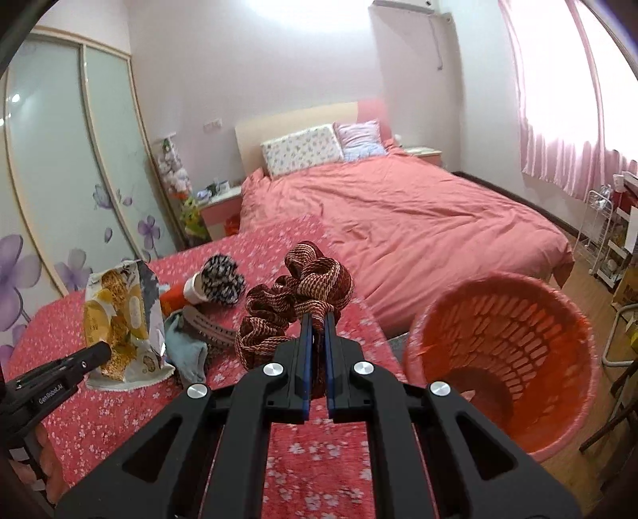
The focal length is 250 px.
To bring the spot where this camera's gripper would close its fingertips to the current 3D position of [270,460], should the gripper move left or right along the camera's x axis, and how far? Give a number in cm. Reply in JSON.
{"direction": "left", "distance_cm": 4.2}

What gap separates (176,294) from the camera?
0.993 ft

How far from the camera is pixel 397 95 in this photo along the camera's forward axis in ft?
6.833

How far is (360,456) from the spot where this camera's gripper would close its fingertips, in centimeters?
12.9

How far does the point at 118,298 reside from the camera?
171 mm

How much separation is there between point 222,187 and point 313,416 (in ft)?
7.274

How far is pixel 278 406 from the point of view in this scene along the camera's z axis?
0.205ft

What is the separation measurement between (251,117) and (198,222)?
3.628ft

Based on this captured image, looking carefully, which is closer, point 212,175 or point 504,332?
point 504,332

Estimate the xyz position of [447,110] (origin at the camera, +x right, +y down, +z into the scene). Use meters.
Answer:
(1.543, -1.784, 2.245)

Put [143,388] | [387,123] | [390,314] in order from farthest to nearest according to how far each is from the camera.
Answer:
[387,123]
[390,314]
[143,388]

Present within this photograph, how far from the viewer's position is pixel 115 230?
123.6cm

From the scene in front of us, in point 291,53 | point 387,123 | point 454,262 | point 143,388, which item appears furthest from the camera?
point 387,123

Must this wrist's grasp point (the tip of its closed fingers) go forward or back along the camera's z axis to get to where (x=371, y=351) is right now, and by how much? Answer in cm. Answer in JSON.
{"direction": "forward", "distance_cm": 11.0}

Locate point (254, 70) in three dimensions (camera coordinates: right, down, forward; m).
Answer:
(-0.588, -1.742, 1.705)

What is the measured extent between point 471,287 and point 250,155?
215.3 cm

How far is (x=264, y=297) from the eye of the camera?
13.8 cm

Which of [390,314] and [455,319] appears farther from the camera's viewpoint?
[390,314]

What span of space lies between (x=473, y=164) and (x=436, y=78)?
3.773ft

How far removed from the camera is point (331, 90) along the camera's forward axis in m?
1.958

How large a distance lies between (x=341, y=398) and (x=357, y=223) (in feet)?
3.288

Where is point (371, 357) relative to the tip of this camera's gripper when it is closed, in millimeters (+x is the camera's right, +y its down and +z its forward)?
(53, 63, 105)

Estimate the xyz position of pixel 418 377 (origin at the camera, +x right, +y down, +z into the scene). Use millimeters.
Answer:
(98, 115, 209)

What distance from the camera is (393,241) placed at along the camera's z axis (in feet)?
2.881

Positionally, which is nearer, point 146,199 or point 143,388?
point 143,388

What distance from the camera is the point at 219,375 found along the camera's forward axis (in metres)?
0.241

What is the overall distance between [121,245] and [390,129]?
8.725 ft
